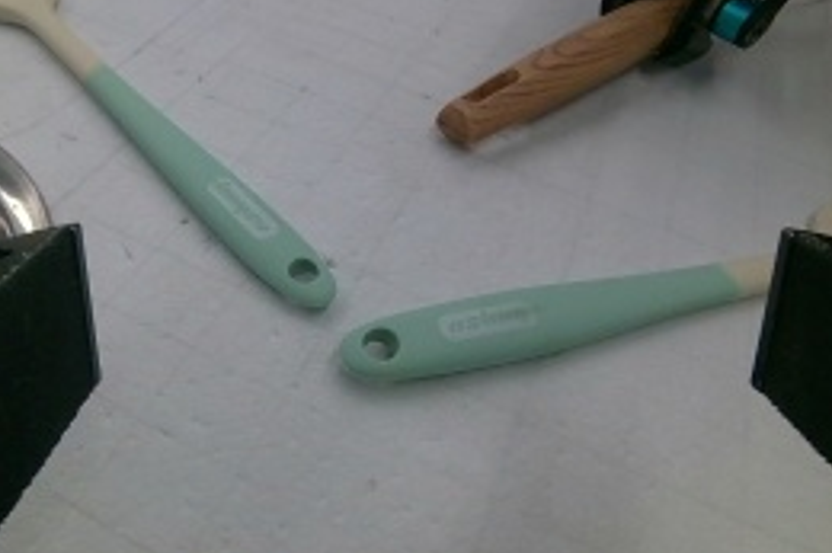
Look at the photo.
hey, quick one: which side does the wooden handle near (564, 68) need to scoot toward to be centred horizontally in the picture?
left
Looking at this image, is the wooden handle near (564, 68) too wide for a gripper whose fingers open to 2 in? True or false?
false
